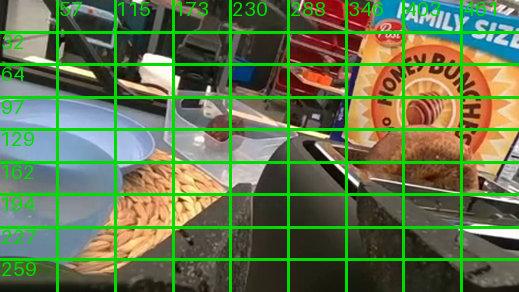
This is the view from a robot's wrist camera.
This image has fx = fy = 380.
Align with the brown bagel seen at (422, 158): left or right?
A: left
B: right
B
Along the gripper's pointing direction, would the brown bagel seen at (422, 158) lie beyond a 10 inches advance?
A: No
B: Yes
A
